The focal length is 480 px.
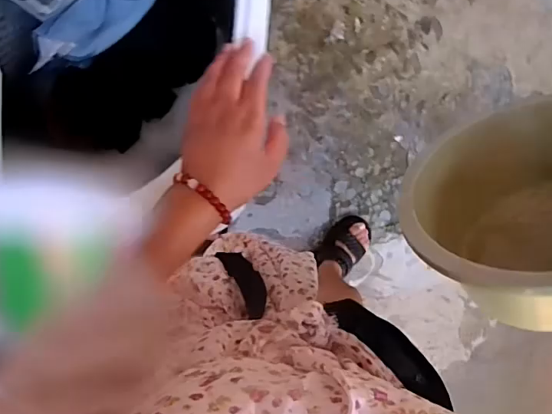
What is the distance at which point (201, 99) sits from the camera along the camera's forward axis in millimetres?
412

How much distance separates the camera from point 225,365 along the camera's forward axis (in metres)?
0.280

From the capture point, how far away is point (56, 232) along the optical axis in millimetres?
397

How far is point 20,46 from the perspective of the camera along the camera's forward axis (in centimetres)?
73.2

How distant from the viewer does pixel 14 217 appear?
1.385ft

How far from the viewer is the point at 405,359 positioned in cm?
49.8

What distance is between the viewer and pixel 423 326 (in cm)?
153.3

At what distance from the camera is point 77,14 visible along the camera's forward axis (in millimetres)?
790
